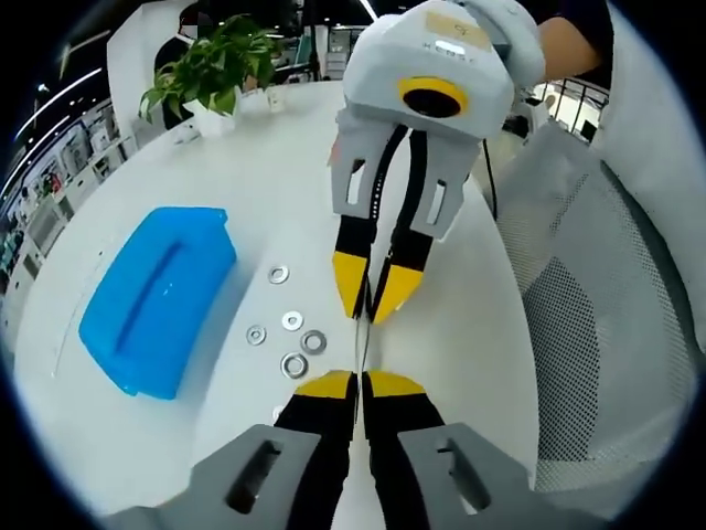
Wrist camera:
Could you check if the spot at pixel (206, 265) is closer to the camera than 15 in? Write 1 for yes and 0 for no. 1
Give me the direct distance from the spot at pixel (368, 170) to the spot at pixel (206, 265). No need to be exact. 6 in
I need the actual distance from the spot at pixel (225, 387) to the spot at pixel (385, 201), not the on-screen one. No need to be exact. 10 in
